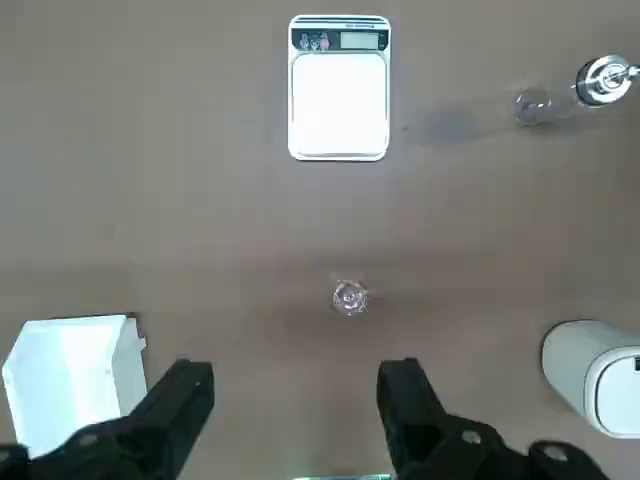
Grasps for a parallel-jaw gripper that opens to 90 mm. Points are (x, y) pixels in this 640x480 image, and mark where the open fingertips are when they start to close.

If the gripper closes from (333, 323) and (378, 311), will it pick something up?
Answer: No

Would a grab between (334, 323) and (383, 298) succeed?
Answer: No

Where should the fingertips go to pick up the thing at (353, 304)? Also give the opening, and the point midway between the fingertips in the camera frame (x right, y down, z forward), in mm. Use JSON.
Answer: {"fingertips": [[328, 303], [373, 292]], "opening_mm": 76, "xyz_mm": [45, 88, 633]}

